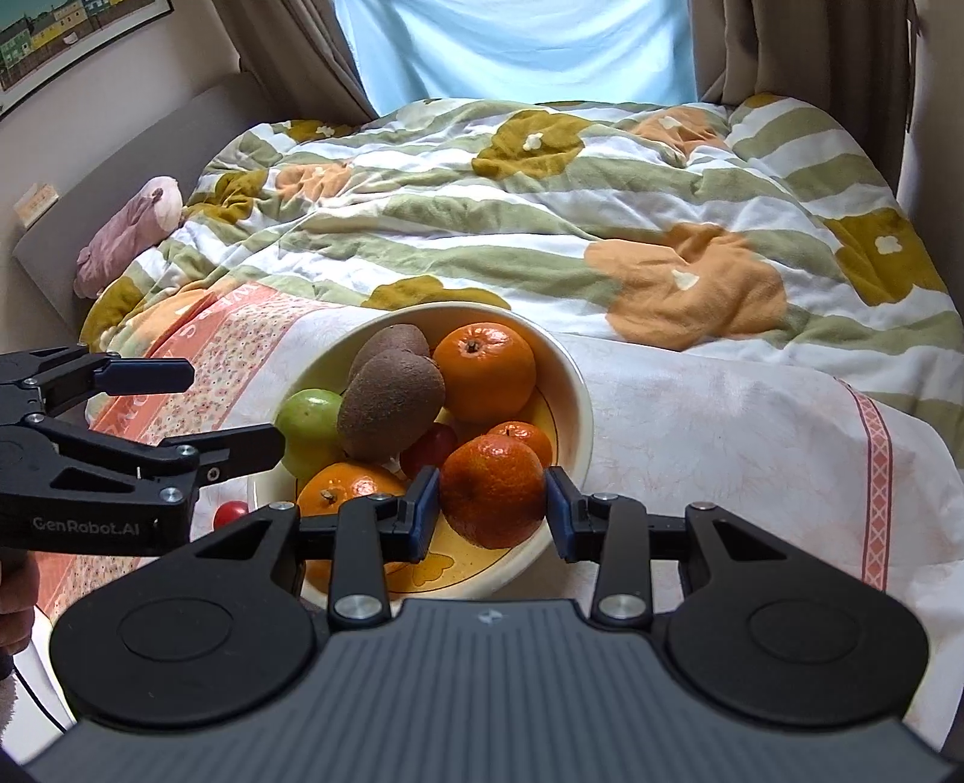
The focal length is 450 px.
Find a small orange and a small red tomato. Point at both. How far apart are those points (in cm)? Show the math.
Small orange: at (493, 479), depth ≈ 12.6 cm
Small red tomato: at (440, 438), depth ≈ 23.1 cm
Difference across the image ≈ 2.7 cm
Depth difference = 23.1 - 12.6 = 10.5 cm
Distance = √(difference across the image² + depth difference²) = √(2.7² + 10.5²) = 10.8 cm
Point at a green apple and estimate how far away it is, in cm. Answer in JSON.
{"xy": [306, 420], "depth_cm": 22.9}
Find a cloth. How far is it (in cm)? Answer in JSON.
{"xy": [507, 50], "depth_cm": 117.2}
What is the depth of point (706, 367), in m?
0.262
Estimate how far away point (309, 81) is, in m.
1.279
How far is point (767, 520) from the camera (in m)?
0.188
